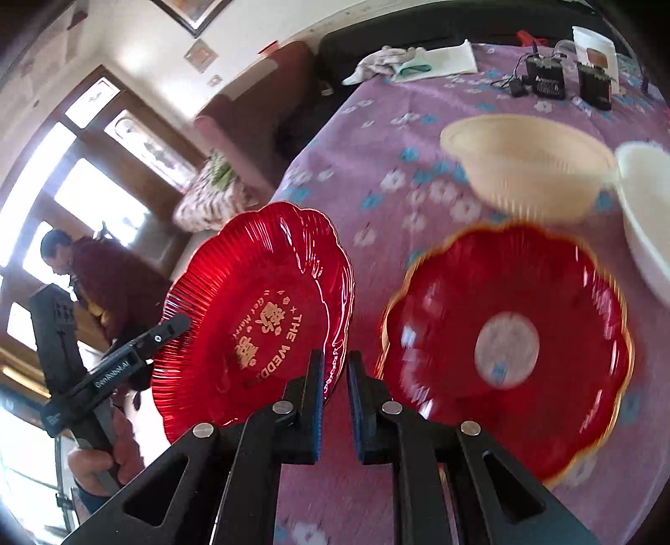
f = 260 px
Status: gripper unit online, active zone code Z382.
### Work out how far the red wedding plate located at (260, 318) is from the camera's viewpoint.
That's 20.9 cm.

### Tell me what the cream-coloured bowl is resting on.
The cream-coloured bowl is on a table covered with a purple floral cloth.

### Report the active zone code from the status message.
The active zone code is Z382.

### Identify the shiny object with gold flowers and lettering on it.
It is a red plate with a fluted rim.

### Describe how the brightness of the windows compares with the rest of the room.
The windows on the left are very bright and look washed out, while the rest of the room is dimmer.

